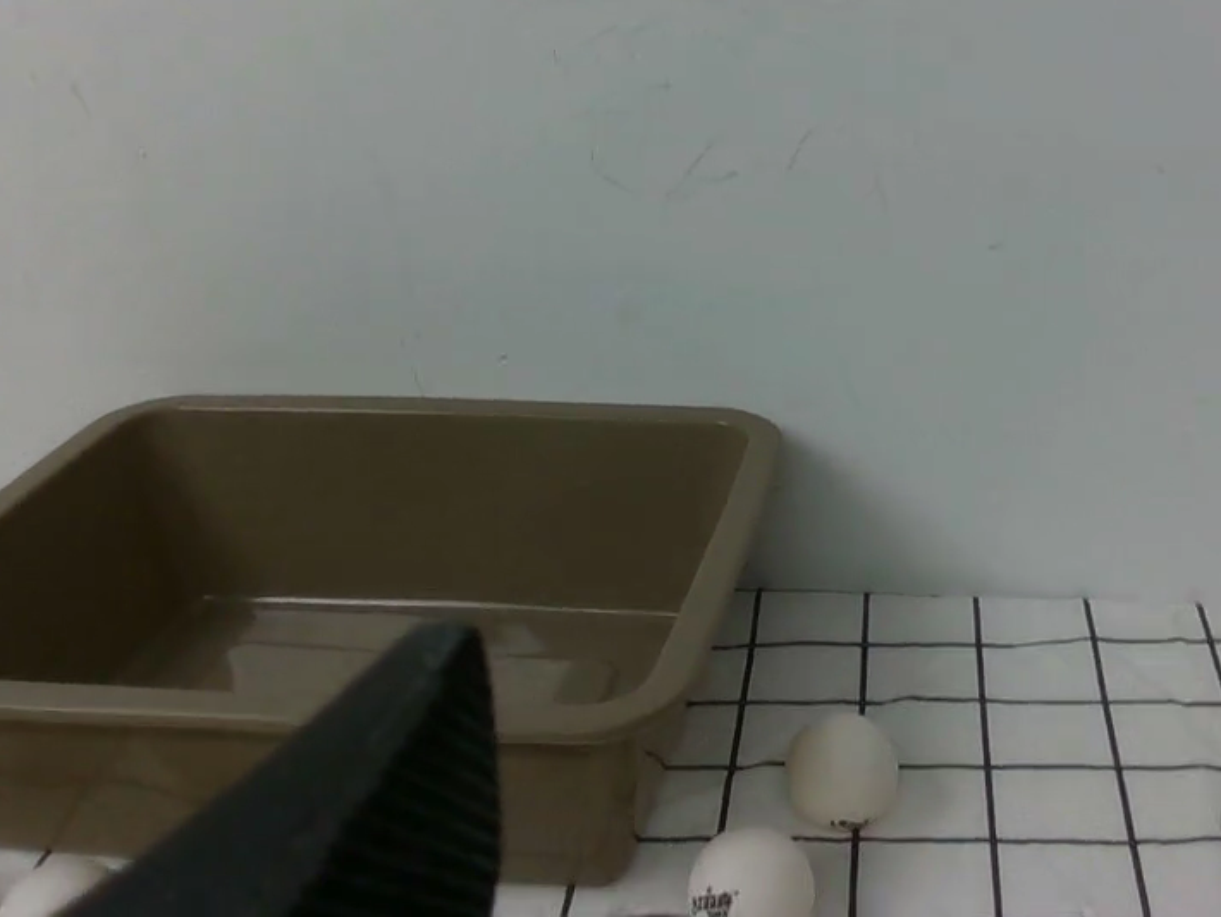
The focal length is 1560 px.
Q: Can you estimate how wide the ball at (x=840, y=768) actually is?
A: 39 mm
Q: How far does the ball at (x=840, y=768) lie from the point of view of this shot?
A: 539 mm
